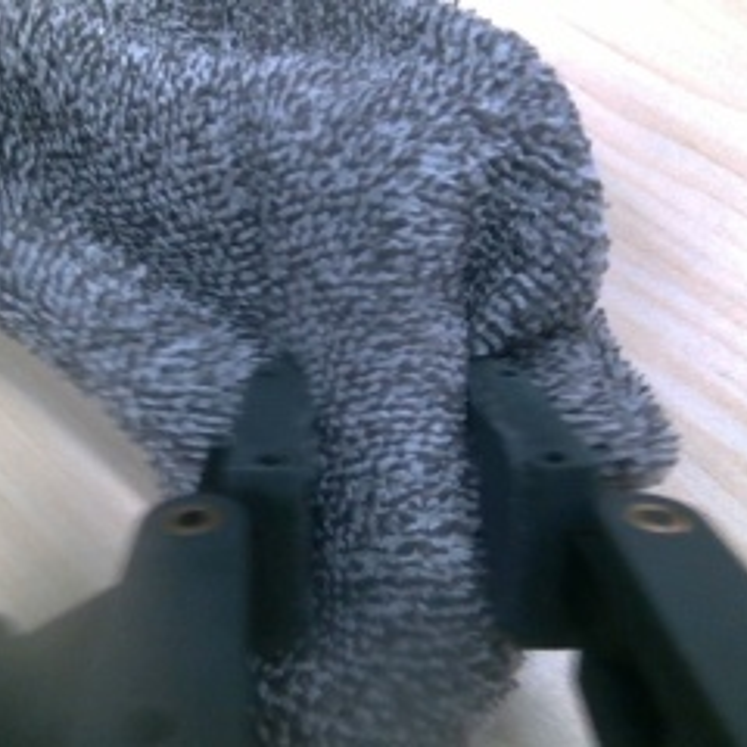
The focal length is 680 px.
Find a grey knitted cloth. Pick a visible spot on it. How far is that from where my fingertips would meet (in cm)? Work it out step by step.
Where the fingertips would meet: at (376, 411), depth ≈ 11.2 cm
Grey knitted cloth: at (206, 185), depth ≈ 10.3 cm
Forward = object depth - fingertip depth = 10.3 - 11.2 = -0.9 cm
Right of the fingertips ≈ -2.6 cm
Down from the fingertips ≈ -3.5 cm
Distance = √(forward² + right² + down²) = √((-0.9)² + (-2.6)² + (-3.5)²) = 4.5 cm
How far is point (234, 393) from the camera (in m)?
0.096
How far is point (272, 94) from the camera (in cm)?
10.4
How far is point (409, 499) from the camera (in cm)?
8.5
